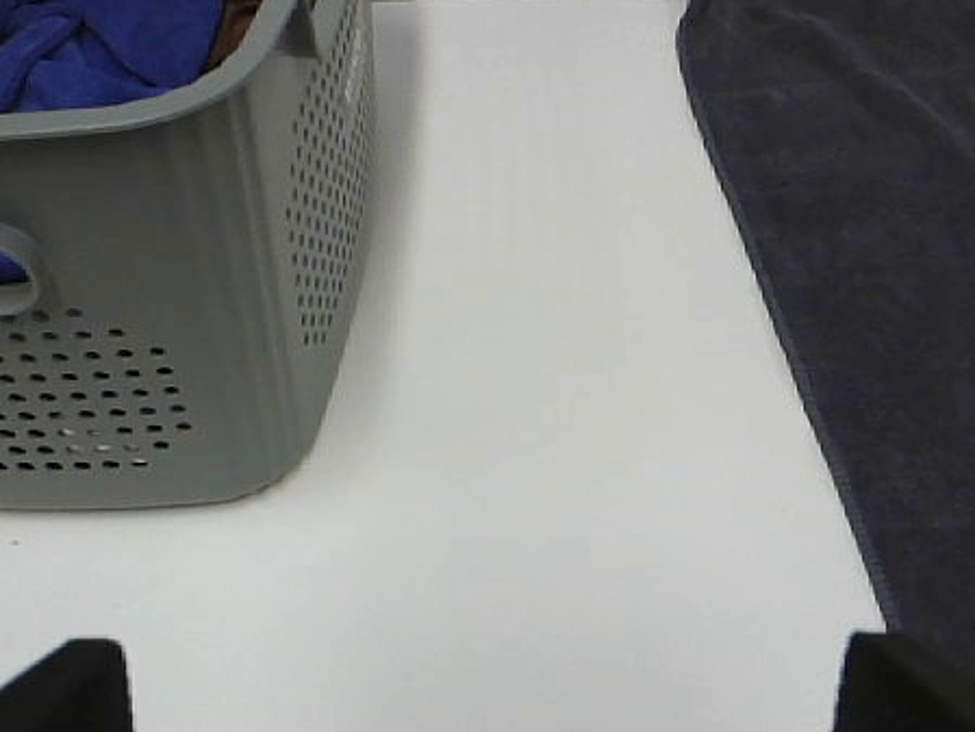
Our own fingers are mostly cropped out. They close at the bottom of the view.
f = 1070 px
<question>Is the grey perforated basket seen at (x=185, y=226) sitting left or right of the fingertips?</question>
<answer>left</answer>
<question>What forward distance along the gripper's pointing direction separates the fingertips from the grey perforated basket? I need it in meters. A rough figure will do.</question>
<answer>0.22</answer>
